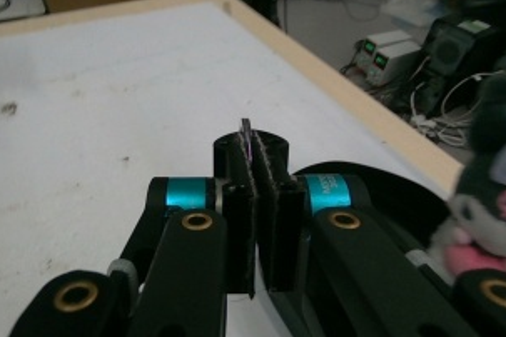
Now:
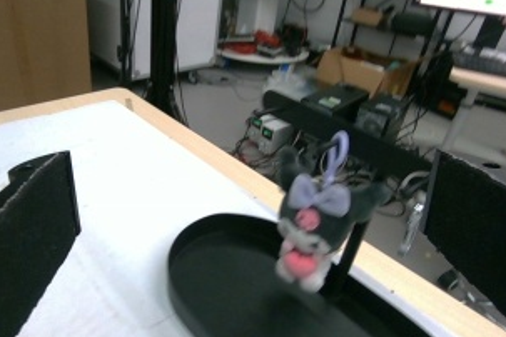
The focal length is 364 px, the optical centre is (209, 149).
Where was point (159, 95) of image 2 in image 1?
[260, 7]
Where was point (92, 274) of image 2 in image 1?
hidden
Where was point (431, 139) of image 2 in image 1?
out of view
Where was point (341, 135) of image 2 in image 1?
moved
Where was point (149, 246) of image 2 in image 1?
hidden
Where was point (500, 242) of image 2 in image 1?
on the gripper
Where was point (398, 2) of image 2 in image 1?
out of view
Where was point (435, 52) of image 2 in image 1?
out of view
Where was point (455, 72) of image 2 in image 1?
out of view
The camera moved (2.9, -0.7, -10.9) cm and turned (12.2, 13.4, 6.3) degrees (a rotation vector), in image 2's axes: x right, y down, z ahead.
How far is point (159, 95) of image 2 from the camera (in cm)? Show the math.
Match in image 1: (260, 7)
Lens distortion: small
Corrected for the turn = (260, 7) rotated by (-12.2, -13.4, -6.3) degrees = (163, 91)
Parallax in x = 163 - 159 = 4 px, too small to triangulate
Depth ≈ 159.4 cm
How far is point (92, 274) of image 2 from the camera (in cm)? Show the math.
Match in image 1: hidden, so can't triangulate
Depth ≈ 37.5 cm
